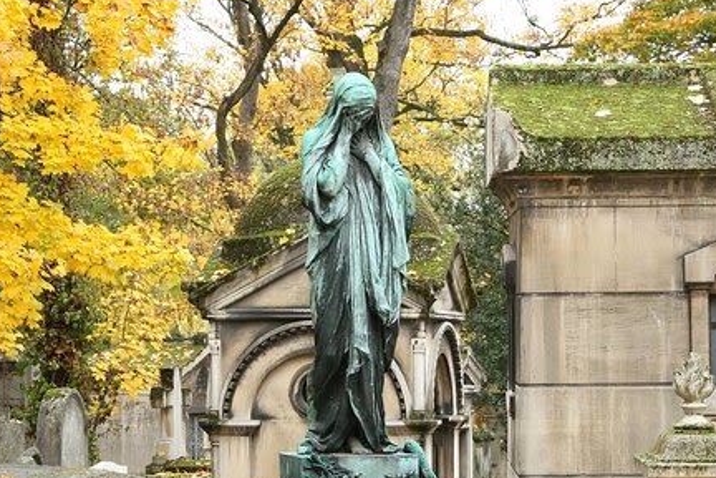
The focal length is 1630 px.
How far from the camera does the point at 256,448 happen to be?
15.2m

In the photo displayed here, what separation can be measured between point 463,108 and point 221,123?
1033cm

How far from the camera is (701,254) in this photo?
12128 mm

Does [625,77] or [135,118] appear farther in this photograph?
[135,118]

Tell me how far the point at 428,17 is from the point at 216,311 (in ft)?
45.0

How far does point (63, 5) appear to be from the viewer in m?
21.0

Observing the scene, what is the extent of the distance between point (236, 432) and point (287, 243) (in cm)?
183

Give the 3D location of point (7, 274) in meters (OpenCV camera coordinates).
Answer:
(-3.32, 0.34, 15.48)

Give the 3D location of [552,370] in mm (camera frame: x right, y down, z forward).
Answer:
(1455, 984, 12124)

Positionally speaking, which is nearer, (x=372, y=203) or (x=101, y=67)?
(x=372, y=203)

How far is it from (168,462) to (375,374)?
563 inches

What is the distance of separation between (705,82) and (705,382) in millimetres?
3984

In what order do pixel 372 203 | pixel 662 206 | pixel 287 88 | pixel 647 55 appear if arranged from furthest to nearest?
pixel 287 88
pixel 647 55
pixel 662 206
pixel 372 203

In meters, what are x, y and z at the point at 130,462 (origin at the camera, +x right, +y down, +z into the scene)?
(-4.88, 4.78, 34.92)

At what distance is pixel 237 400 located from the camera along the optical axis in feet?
49.9

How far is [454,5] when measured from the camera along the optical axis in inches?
1110

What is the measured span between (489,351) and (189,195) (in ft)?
21.4

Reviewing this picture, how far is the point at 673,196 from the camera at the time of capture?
12.2 meters

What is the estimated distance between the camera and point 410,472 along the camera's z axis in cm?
887

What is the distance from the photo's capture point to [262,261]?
50.4 feet

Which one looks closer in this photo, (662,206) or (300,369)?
(662,206)

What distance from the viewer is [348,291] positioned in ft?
29.3

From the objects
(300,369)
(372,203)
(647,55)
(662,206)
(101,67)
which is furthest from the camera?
(647,55)
